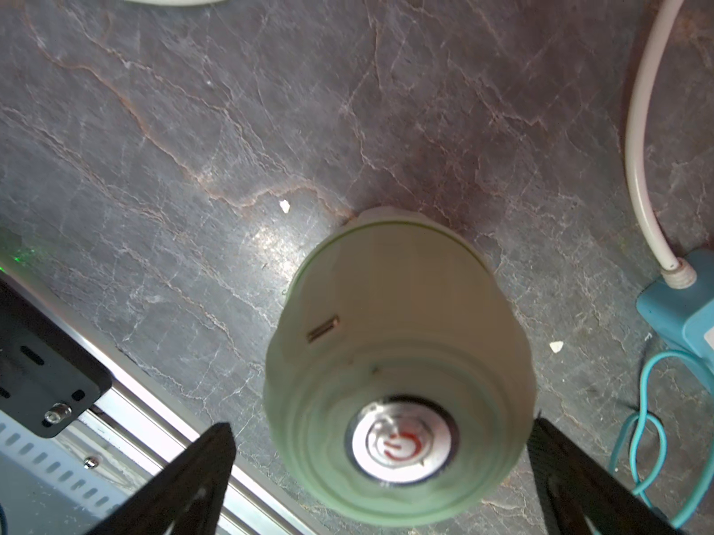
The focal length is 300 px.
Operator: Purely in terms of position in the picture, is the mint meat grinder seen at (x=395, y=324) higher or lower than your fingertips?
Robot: higher
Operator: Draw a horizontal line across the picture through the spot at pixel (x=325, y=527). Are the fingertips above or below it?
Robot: above
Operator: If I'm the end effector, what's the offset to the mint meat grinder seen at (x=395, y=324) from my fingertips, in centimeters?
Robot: right by 0.4 cm; up by 4.4 cm; back by 0.5 cm
